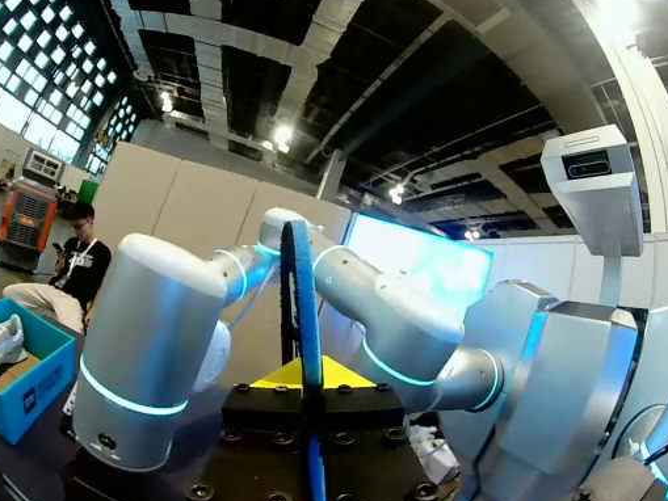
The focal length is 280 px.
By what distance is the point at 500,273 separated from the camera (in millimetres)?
3117

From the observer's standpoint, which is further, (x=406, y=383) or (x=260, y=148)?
(x=260, y=148)

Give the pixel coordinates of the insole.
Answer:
(307,299)

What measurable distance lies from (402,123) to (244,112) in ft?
13.245

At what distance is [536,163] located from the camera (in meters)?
4.558

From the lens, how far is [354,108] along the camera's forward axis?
523.7 centimetres

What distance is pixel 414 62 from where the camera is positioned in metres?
3.723

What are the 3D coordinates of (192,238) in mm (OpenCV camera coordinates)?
(-1176, -106, 2097)

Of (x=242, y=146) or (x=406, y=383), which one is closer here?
(x=406, y=383)

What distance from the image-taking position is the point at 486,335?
0.499 metres

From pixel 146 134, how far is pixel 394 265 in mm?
8770

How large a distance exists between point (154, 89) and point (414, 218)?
8541mm

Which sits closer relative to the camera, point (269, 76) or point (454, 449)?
point (454, 449)

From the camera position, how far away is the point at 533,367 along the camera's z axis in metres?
0.322

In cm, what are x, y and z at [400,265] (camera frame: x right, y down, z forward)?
(46.4, 10.4, 188.5)

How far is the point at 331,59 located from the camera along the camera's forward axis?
420.2 centimetres

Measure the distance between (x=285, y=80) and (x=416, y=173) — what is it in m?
3.888

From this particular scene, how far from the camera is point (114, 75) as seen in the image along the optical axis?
174.43 inches
